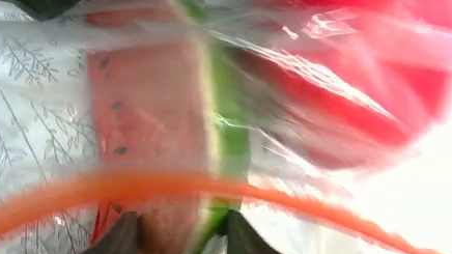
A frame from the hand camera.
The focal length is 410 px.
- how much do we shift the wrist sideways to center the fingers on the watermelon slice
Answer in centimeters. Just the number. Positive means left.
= 0.6
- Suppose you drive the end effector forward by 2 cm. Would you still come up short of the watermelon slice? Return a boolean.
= True
